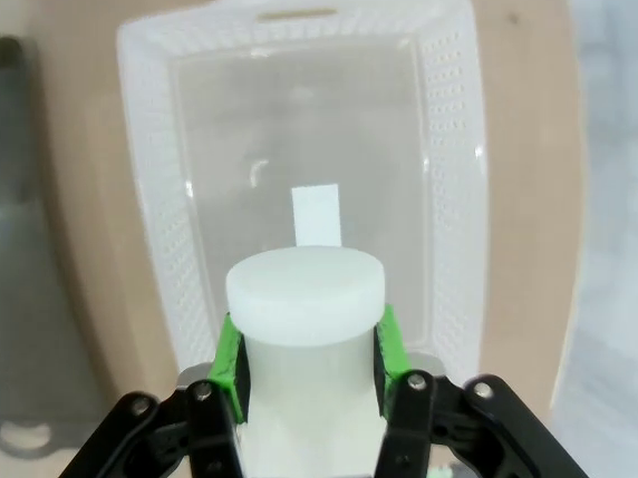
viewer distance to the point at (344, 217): 318mm
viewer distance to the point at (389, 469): 78mm
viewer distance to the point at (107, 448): 80mm
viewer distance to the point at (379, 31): 271mm
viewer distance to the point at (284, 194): 307mm
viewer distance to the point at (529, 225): 341mm
